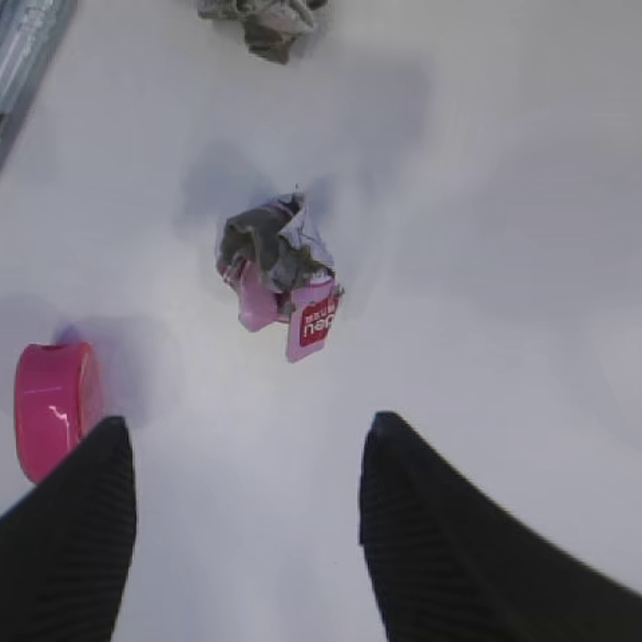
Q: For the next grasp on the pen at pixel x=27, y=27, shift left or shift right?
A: Left, as far as I can tell.
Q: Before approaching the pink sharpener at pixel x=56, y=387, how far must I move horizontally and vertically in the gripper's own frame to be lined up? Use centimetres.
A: Move the gripper 5.2 cm to the left and 2.7 cm down.
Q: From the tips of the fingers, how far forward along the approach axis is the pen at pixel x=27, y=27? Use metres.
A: 0.104 m in the pointing direction.
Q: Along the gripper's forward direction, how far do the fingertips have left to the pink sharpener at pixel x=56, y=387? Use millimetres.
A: About 59 mm.
